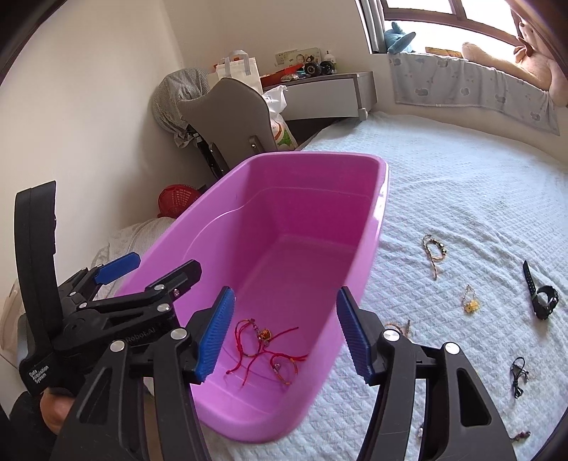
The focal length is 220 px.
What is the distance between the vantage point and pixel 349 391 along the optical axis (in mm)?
236

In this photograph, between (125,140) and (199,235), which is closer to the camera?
(199,235)

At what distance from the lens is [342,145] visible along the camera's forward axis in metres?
0.755

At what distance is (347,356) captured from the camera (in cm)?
27.2

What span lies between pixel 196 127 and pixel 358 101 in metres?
0.739

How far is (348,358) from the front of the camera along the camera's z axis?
0.270 m

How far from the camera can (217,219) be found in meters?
0.340

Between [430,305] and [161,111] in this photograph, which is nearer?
[430,305]

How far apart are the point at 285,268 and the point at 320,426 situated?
288mm

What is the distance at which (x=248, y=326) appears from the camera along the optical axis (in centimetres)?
34.5

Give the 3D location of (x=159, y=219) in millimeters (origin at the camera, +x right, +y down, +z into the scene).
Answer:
(-594, -106, 907)

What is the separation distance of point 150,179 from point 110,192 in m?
0.257

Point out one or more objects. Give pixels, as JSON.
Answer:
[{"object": "beaded bracelet", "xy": [435, 248]}, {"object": "black watch", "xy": [543, 298]}, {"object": "bracelets", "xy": [264, 335]}, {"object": "black cord", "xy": [518, 376]}, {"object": "yellow charm", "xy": [470, 304]}]

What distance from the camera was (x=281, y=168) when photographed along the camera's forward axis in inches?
14.64

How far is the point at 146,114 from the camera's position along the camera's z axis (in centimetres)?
89.9

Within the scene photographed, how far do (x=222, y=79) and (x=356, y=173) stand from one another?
603mm

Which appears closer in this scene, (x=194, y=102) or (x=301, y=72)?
(x=194, y=102)

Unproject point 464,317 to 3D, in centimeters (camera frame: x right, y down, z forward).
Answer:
(28.9, 12.2, 24.7)
